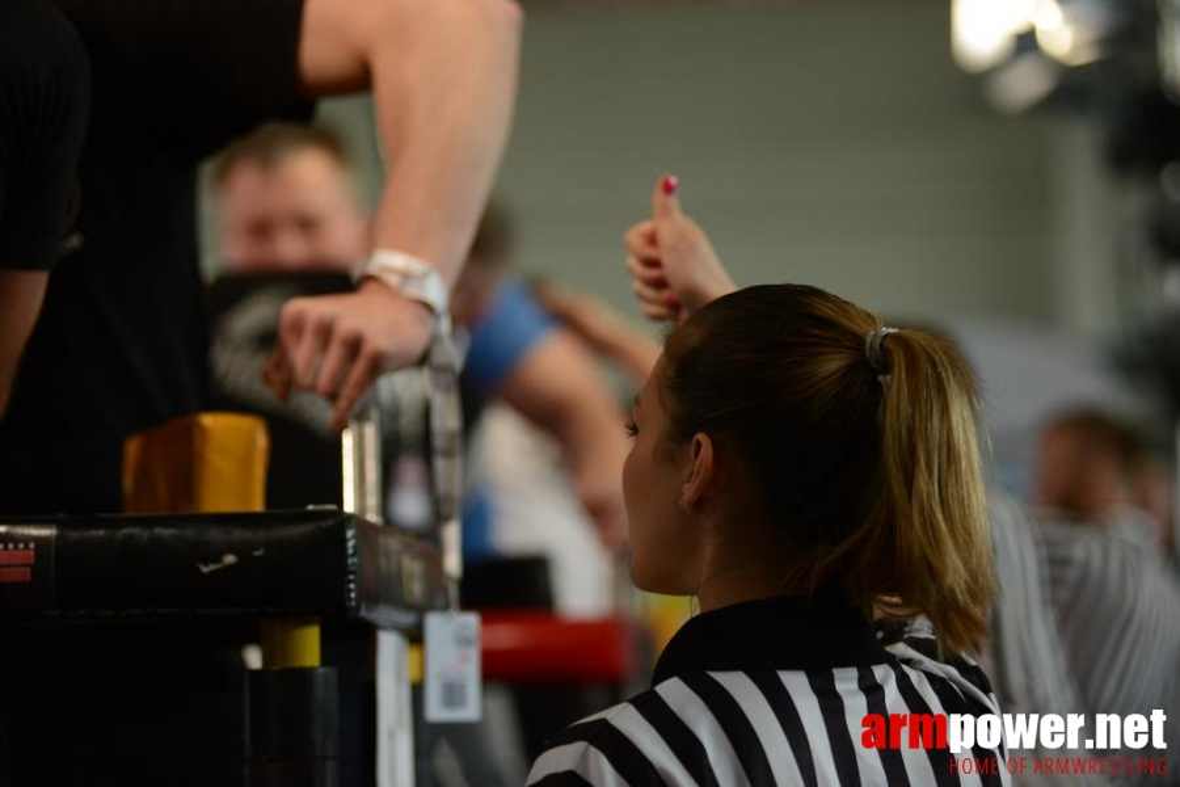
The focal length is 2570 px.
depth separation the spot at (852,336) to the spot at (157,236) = 0.38 m.
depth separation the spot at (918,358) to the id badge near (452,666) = 0.28 m.
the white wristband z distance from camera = 2.04 m.
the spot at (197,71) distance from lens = 2.11 m.
